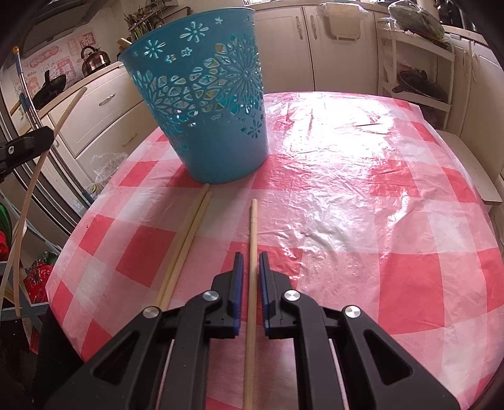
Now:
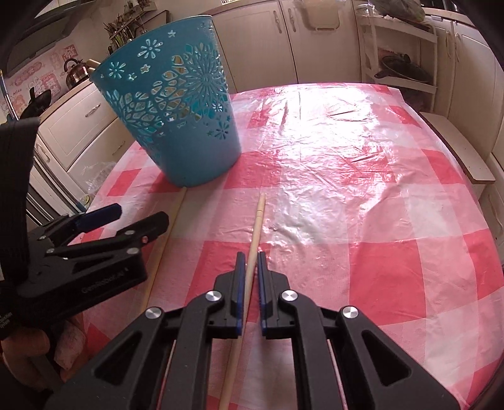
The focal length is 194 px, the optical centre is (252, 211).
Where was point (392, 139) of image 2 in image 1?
[415, 155]
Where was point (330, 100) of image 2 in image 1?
[355, 110]
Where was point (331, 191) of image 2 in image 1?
[361, 200]
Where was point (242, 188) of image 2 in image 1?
[271, 190]
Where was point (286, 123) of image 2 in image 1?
[313, 129]
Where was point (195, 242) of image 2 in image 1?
[220, 242]
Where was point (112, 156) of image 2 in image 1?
[123, 148]
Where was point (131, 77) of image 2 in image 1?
[169, 59]
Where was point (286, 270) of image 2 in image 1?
[319, 276]
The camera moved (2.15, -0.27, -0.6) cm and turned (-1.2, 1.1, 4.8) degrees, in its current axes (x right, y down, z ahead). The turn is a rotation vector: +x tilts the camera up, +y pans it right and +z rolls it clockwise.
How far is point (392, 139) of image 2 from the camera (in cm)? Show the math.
Match in image 1: (415, 155)
Lens distortion: too large to triangulate
Depth ~ 16.9 cm
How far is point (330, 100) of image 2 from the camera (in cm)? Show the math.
Match in image 1: (355, 110)
Lens distortion: too large to triangulate
Depth ~ 25.1 cm
